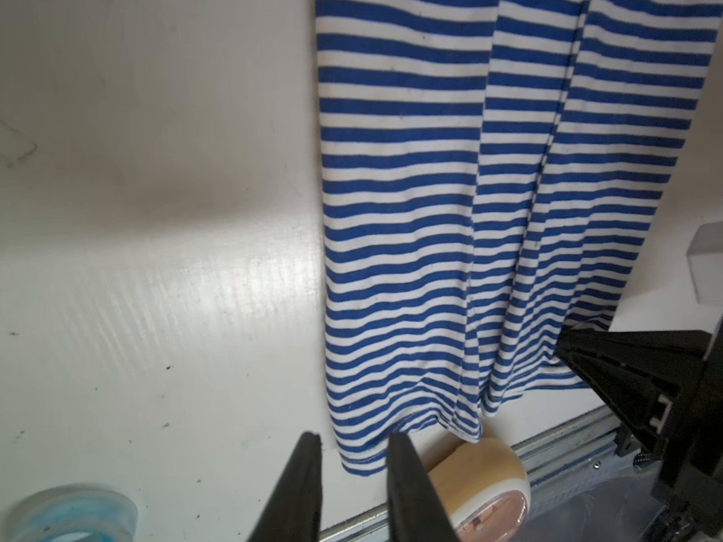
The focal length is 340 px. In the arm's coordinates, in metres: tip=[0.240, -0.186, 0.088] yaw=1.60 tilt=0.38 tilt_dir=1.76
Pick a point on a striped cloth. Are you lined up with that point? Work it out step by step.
Striped cloth: pixel (512, 83)
Going straight down, the gripper lands at: (290, 308)
Error right in the image ≈ 0.101 m
Error up in the image ≈ 0.093 m
Image right, in the arm's axes = (cos(yaw), sin(yaw)) = (cos(1.60), sin(1.60)) = (-0.029, 1.000)
Image up, in the arm's axes = (-sin(yaw), cos(yaw)) = (-1.000, -0.029)
Move = error right × image right + error up × image up = 0.101 × (-0.029, 1.000) + 0.093 × (-1.000, -0.029) = (-0.096, 0.098) m
New position = tip + move = (0.240, -0.186) + (-0.096, 0.098) = (0.144, -0.088) m
Distance to move = √((-0.096)² + 0.098²) = 0.137 m
Lined up (within 0.02 m)? 0.137 ≥ 0.02, so no
